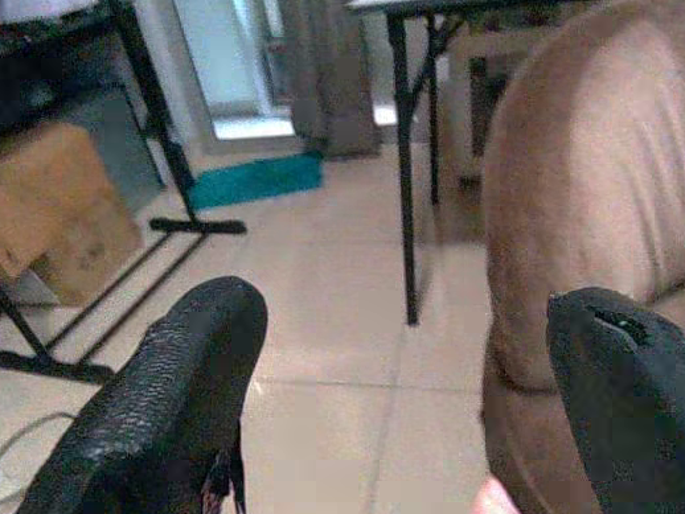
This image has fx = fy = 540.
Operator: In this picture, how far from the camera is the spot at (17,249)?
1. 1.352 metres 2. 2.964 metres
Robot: 1
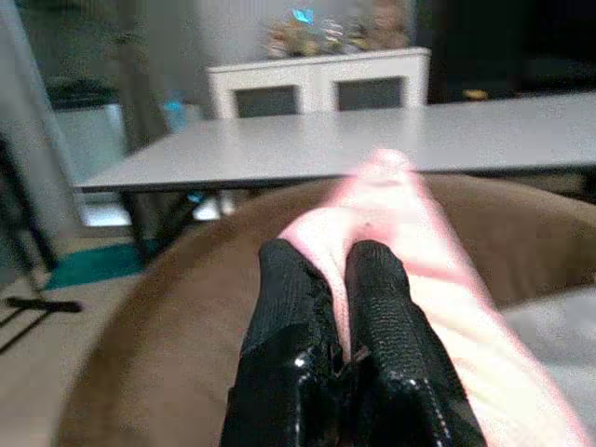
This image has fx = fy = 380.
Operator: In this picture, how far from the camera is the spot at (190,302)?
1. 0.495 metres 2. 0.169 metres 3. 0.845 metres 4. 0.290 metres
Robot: 1
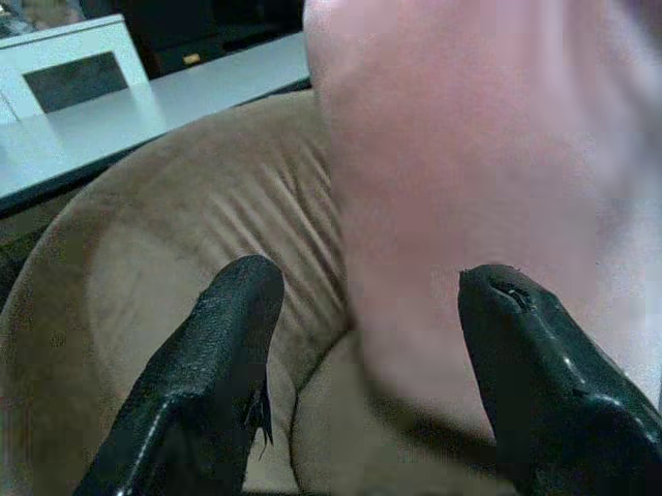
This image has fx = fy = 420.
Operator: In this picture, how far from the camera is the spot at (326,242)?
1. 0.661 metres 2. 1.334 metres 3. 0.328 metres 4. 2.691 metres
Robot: 1
